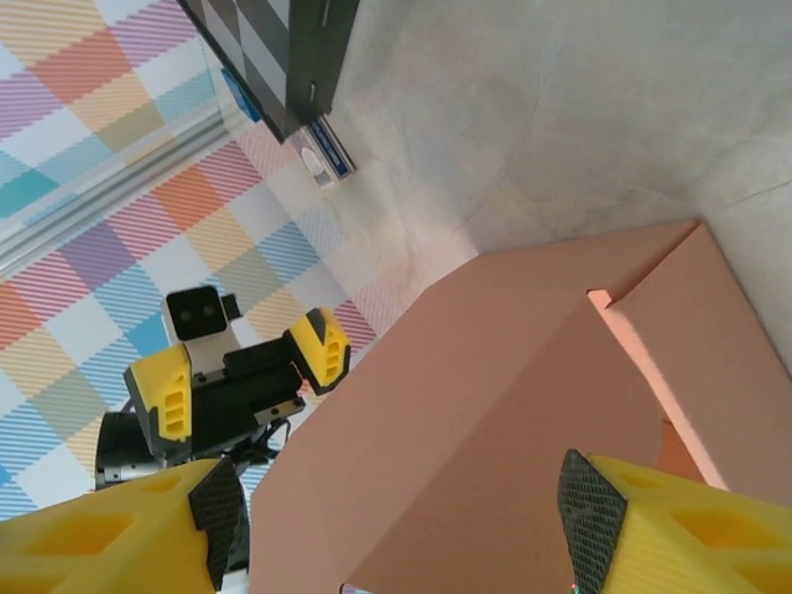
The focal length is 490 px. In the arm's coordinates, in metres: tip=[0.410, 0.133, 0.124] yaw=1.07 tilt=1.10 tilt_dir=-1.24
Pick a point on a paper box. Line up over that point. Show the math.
Paper box: at (416, 483)
Going straight down, the gripper lands at: (764, 180)
Offset right in the image ≈ 0.002 m
Offset up in the image ≈ -0.040 m
Image right, in the arm's axes = (cos(yaw), sin(yaw)) = (cos(1.07), sin(1.07)) = (0.480, 0.877)
Image up, in the arm's axes = (-sin(yaw), cos(yaw)) = (-0.877, 0.480)
Move = offset right * image right + offset up * image up = 0.002 * (0.480, 0.877) + (-0.040) * (-0.877, 0.480) = (0.036, -0.017) m
New position = tip + move = (0.410, 0.133) + (0.036, -0.017) = (0.446, 0.116) m
Length of the move = sqrt(0.036^2 + (-0.017)^2) = 0.040 m
Lined up already (within 0.02 m)? 0.040 >= 0.02, so no
